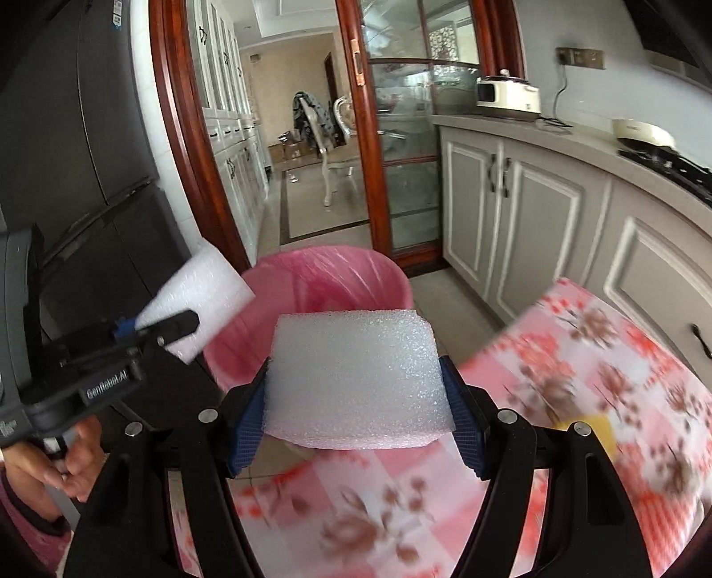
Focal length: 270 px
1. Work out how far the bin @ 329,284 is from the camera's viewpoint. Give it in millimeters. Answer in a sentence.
The depth of the bin @ 329,284 is 397 mm.
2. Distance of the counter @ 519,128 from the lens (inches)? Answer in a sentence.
The estimated depth of the counter @ 519,128 from the camera is 20.7 in.
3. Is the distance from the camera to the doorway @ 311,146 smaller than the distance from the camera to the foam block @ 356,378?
No
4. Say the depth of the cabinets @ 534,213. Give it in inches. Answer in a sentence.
In camera coordinates, the cabinets @ 534,213 has a depth of 24.6 in.
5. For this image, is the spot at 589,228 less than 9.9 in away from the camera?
No
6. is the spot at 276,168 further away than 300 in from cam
No
